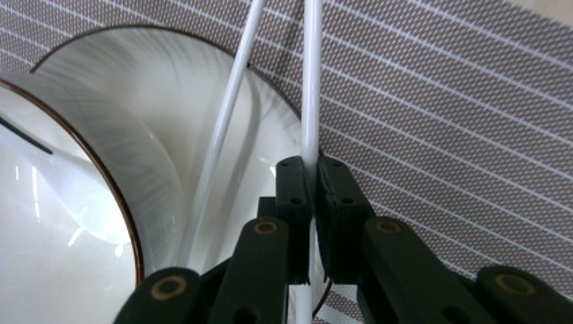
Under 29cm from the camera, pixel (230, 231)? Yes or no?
Yes
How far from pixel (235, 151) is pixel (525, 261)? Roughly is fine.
Around 0.16m
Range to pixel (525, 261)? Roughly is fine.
Around 0.14m
